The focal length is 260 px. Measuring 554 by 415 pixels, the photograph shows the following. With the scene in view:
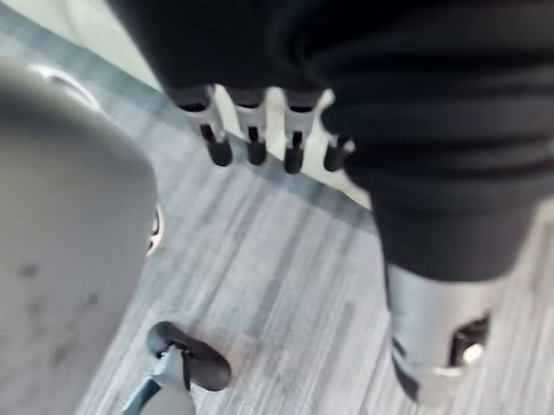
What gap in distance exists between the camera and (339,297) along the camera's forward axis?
0.641 m

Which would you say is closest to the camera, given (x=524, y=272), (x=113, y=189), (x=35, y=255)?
(x=35, y=255)

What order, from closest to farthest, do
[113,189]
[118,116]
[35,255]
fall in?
[35,255] → [113,189] → [118,116]

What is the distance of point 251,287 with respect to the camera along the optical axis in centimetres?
59.1

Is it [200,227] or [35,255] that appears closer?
[35,255]

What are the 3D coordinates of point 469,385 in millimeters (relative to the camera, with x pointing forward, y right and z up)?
(681, 488, -443)

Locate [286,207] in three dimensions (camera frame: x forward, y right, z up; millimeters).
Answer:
(631, 8, 22)

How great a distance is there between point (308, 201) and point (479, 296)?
551 millimetres

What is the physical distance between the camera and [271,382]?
0.583 metres

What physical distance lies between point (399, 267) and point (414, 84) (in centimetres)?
7.0

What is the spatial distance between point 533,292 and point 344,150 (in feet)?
3.107

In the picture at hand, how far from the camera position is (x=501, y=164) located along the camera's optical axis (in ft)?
0.242

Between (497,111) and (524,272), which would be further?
(524,272)

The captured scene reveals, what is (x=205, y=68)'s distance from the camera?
0.107m

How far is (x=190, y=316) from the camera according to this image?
0.555 m

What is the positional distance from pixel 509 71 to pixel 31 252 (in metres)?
0.146

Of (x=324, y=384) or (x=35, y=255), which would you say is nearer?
(x=35, y=255)

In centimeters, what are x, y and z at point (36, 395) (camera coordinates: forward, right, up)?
(10.2, -9.8, -7.1)

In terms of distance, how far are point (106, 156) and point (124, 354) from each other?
569 mm

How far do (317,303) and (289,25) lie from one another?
2.011 ft

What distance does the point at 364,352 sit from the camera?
0.638m

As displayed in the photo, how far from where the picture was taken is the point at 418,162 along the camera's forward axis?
81 mm

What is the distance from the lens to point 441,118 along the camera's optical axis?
0.234 feet
